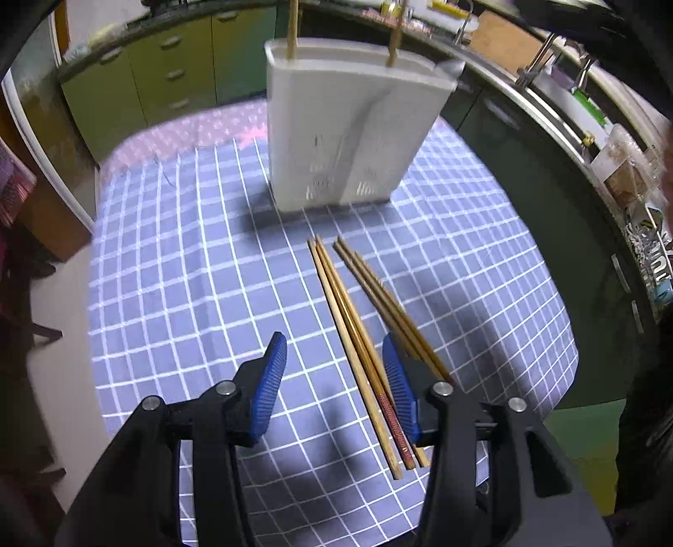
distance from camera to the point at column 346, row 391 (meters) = 0.203
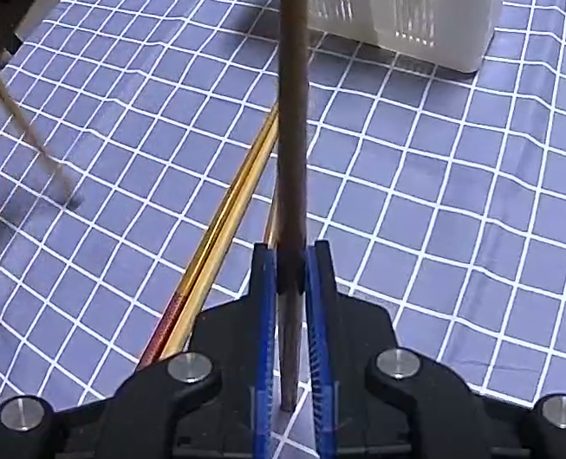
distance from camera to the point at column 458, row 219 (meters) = 0.265
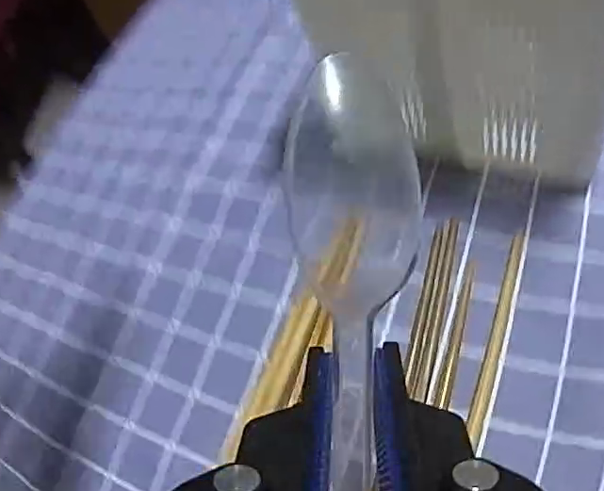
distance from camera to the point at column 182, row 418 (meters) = 0.271
